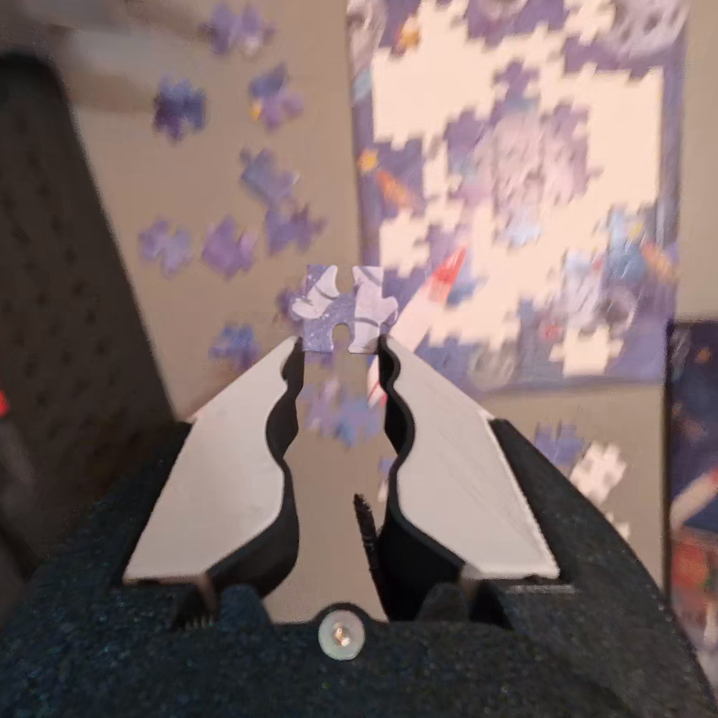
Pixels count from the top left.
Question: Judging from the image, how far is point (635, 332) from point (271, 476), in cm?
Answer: 29.9 cm

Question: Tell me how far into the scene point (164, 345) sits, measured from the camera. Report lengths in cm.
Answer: 28.3 cm

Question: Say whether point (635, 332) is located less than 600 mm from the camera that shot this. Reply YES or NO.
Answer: YES

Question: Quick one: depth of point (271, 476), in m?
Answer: 0.077 m

